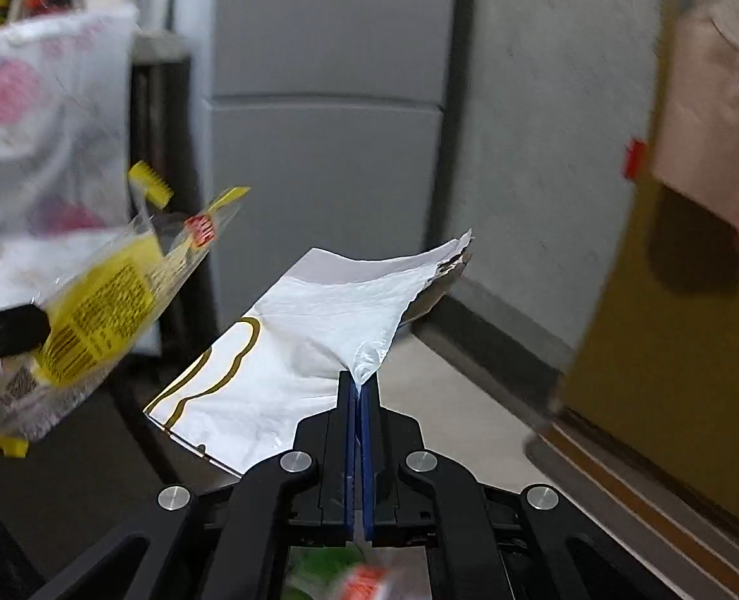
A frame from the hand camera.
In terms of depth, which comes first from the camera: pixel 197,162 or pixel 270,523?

pixel 270,523

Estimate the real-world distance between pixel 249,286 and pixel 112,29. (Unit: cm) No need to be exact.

51

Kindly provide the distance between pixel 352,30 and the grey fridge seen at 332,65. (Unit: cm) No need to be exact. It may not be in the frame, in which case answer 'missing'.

8

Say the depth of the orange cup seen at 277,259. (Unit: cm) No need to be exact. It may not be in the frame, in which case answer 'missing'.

missing

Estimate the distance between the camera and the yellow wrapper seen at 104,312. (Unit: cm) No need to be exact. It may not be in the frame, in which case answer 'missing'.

15

